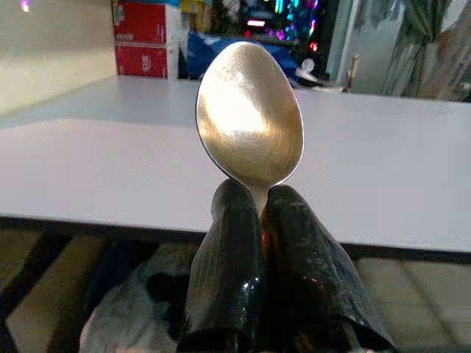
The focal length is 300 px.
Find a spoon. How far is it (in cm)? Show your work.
Location: (250, 110)
Edges: (209, 66), (292, 172)
Size in the image = sqrt((292 - 209)^2 + (172 - 66)^2) = 135 px
True size: about 5.3 cm
Distance from the camera = focal length * true size / size in the image = 300 * 5.3 / 135 = 11.8 cm
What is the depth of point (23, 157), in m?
0.35
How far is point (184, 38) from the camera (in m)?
1.01
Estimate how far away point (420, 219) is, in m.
0.29
